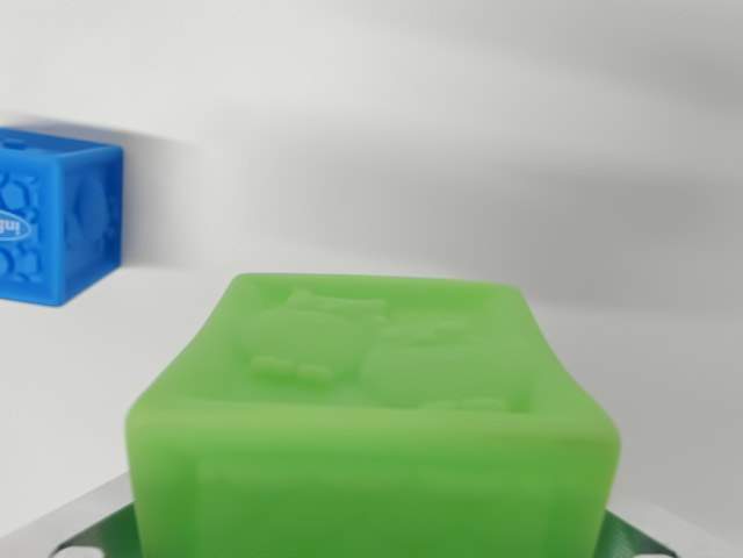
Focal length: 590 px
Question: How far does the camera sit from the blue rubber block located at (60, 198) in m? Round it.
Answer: 0.20 metres

